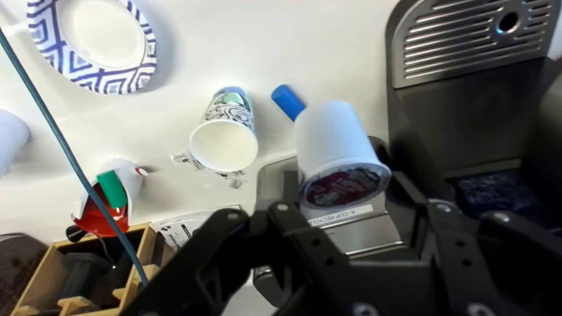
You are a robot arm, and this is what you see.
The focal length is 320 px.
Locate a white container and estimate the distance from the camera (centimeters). (334, 131), 15.6 cm
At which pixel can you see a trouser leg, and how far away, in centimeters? I can't answer that: there isn't a trouser leg in the photo.
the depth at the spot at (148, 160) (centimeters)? I'd estimate 58.1 cm.
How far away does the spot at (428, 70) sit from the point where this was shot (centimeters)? Estimated at 42.8 cm.
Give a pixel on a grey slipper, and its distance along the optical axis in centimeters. I don't see any grey slipper in this image.
